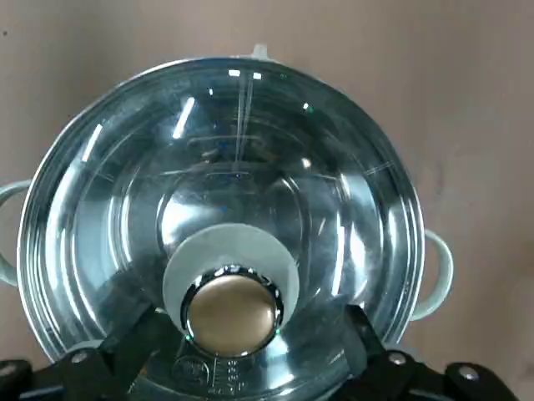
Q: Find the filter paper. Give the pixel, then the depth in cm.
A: filter paper not found
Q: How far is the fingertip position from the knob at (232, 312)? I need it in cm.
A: 2.9 cm
